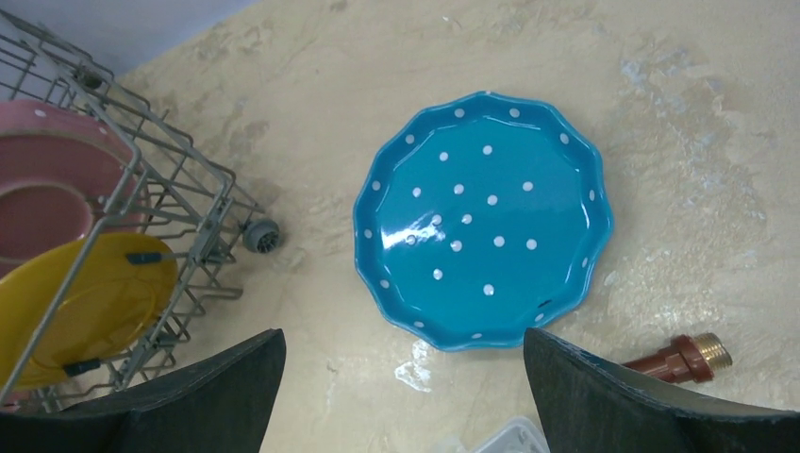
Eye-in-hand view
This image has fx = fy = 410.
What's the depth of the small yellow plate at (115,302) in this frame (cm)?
31.7 centimeters.
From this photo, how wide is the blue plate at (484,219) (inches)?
7.4 inches.
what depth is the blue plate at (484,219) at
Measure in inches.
12.3 inches.
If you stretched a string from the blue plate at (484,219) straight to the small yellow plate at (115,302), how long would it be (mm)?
294 millimeters.
